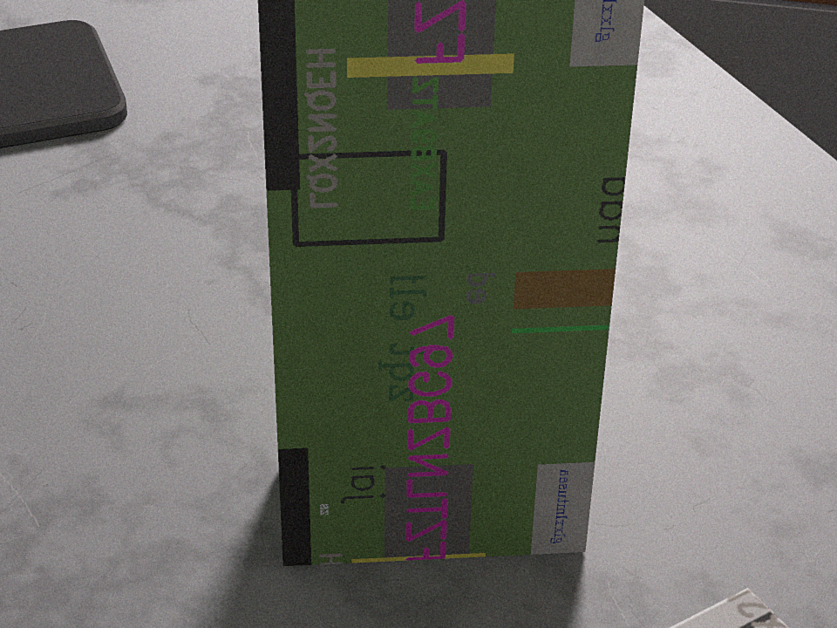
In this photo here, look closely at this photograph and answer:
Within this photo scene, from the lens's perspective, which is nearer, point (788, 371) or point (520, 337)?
point (520, 337)

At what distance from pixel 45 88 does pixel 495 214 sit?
295 mm

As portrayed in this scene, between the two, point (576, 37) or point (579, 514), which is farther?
point (579, 514)

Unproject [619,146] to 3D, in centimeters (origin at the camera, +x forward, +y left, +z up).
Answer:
(40.4, -4.6, 3.8)

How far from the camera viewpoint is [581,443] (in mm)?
461

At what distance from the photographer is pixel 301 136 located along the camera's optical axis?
1.297 ft

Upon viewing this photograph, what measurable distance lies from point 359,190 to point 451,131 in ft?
0.084

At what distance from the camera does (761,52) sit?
1571 millimetres

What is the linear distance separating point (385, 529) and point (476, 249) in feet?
0.309

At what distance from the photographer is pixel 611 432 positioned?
0.526 meters

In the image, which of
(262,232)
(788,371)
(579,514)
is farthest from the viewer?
(262,232)

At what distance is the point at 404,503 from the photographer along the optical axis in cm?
46.9

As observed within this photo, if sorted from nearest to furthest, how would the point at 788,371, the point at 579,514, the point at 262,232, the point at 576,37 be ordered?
1. the point at 576,37
2. the point at 579,514
3. the point at 788,371
4. the point at 262,232

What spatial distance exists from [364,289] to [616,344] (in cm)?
15.5

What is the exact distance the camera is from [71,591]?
47.3 centimetres

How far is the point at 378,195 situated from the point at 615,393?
158 millimetres

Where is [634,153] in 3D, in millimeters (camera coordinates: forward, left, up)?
(643, -78, 58)

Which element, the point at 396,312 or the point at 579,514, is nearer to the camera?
the point at 396,312

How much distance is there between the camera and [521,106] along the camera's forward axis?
0.395 meters

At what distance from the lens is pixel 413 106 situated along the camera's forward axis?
15.46 inches

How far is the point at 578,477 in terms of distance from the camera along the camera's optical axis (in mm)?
468

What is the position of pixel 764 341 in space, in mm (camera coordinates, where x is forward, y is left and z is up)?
(560, -109, -9)

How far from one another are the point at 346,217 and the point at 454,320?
0.041 meters
